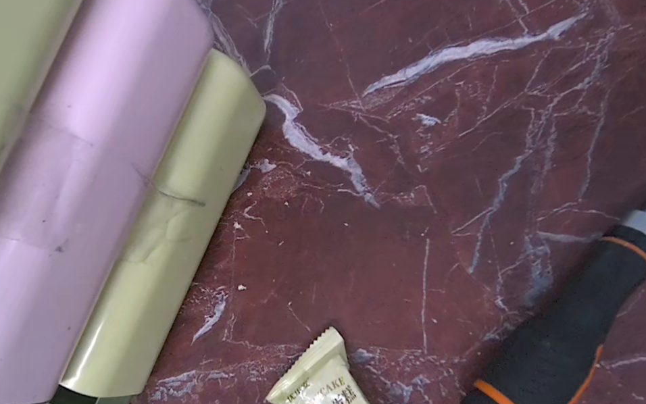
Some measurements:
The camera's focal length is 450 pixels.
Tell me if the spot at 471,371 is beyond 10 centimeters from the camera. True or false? True
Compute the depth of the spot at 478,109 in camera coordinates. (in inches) Approx. 11.6 inches
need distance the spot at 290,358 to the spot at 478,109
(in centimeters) Approx. 18.0 centimeters
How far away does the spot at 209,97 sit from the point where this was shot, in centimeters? Approx. 24.9 centimeters
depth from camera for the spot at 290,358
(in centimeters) Approx. 27.2 centimeters
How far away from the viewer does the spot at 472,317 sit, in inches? Approx. 10.2 inches
